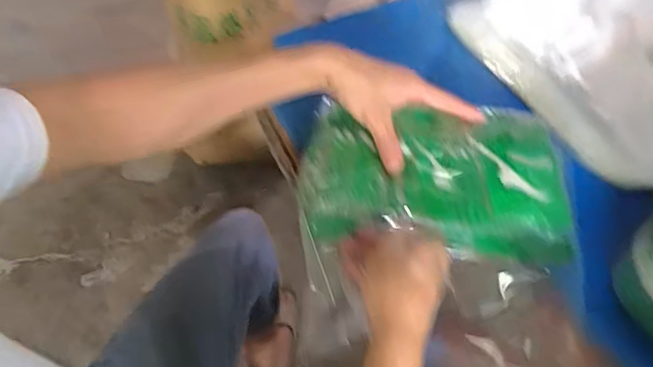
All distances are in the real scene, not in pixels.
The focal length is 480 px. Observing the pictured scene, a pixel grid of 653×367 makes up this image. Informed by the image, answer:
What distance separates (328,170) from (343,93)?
0.08 meters

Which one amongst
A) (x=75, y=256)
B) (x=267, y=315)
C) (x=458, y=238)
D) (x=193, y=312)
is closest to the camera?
(x=458, y=238)

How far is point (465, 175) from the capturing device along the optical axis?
0.48 m

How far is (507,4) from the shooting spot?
657 mm

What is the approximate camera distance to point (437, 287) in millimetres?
383

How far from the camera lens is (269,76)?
1.504 ft

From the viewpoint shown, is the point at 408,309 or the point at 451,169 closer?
the point at 408,309

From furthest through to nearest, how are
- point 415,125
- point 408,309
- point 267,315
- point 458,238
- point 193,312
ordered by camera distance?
1. point 267,315
2. point 193,312
3. point 415,125
4. point 458,238
5. point 408,309

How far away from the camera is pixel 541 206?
48.2cm

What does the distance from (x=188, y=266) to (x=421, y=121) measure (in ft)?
1.27

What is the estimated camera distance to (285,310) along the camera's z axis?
3.822 feet

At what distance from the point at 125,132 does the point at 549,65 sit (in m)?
0.57

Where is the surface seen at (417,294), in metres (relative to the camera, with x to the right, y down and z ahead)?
(0.069, 0.085, 0.371)

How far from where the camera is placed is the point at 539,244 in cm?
47.2

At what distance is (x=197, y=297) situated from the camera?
26.95 inches

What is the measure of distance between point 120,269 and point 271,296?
61.1 centimetres

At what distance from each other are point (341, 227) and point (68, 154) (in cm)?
26.2

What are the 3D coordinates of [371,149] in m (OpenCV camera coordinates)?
(0.046, -0.034, 0.496)

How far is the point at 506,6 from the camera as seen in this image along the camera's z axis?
65.6 centimetres

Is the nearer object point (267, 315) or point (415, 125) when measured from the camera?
point (415, 125)

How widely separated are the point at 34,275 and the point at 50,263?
0.144 feet

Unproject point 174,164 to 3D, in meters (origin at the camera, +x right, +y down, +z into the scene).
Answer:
(-0.430, -0.055, 1.369)

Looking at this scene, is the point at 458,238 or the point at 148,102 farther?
the point at 458,238
